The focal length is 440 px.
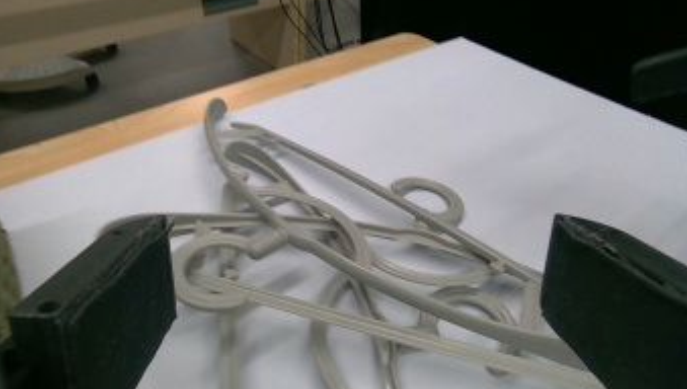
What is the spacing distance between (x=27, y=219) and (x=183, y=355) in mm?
195

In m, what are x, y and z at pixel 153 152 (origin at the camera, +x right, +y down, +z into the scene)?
(-0.185, -0.040, 0.415)

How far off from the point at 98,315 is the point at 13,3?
1426 mm

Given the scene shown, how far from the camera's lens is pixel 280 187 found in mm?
374

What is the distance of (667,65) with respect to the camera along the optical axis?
0.28m

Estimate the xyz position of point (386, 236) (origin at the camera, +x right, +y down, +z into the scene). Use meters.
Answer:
(0.032, 0.032, 0.342)

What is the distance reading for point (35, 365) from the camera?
0.187 feet

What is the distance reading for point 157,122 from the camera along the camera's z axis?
0.49 m

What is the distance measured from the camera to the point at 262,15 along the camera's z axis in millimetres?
1783

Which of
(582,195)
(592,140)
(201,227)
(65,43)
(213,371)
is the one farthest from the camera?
(65,43)

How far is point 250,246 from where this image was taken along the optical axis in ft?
0.91

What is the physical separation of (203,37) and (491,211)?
2058 millimetres

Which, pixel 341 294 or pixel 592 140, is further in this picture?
pixel 592 140

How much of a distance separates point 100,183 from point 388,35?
48.83 inches

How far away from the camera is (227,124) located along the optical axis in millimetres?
456

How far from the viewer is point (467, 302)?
11.97 inches

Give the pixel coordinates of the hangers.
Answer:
(339,262)

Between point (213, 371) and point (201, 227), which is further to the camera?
point (201, 227)
